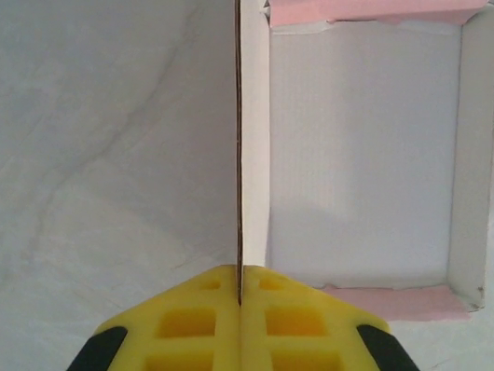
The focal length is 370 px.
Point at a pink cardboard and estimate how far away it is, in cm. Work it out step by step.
Pixel: (443, 7)
Edges: (270, 10), (481, 8)
Span in pixels = sqrt((481 - 270)^2 + (10 - 8)^2) = 211 px
Physical span ≈ 13.3 cm
Distance from the camera = focal length * physical span / span in pixels = 370 * 13.3 / 211 = 23.3 cm
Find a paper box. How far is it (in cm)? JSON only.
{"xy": [366, 93], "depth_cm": 25.5}
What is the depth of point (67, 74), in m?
0.28
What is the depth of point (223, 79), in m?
0.27
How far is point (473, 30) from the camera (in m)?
0.24
